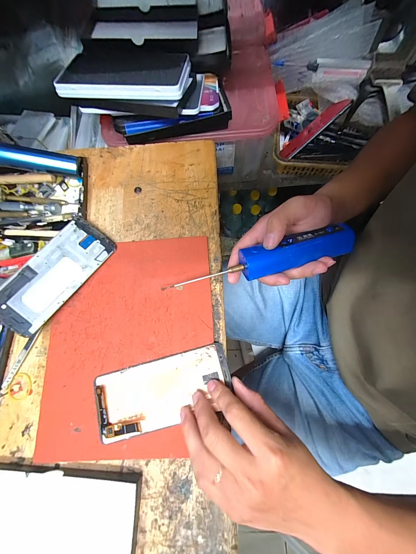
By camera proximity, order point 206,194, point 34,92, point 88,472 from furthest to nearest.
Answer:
point 34,92, point 206,194, point 88,472

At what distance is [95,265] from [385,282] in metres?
0.38

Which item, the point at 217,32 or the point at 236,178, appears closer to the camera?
the point at 217,32

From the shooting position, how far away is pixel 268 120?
39.3 centimetres

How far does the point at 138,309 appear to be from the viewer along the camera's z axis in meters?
0.29

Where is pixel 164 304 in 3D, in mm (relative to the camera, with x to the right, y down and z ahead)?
(-54, 35, 289)

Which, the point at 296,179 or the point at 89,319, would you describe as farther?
the point at 296,179

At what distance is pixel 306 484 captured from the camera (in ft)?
0.65

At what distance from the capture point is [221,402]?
0.23 meters

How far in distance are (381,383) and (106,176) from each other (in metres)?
0.47

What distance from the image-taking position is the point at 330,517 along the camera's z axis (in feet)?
0.66

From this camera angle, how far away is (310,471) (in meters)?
0.21

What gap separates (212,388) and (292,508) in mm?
115

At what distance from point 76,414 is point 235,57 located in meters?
0.62

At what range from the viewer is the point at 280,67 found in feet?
1.47

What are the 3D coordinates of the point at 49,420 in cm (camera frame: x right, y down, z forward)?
(-18.0, 16.4, 26.2)

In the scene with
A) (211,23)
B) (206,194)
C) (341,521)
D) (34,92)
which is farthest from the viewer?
(34,92)

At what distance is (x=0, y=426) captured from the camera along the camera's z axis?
264 millimetres

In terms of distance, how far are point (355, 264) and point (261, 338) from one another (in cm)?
23.8

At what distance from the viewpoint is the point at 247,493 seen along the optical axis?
0.19 meters

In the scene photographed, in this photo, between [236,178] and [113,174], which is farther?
[236,178]

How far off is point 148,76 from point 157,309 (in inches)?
13.75

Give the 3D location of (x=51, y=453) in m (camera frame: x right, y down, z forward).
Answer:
(-0.171, 0.193, 0.252)
